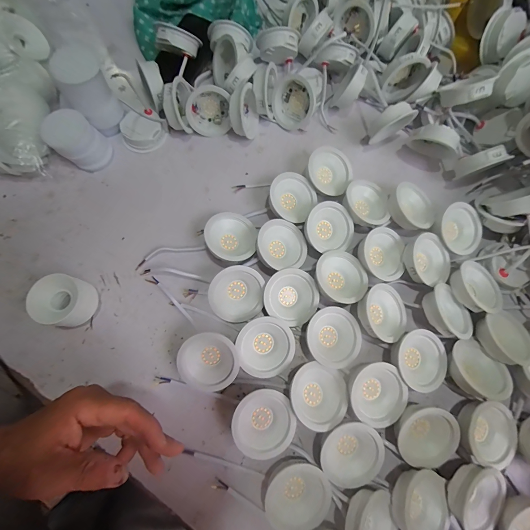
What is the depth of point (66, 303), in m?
0.32
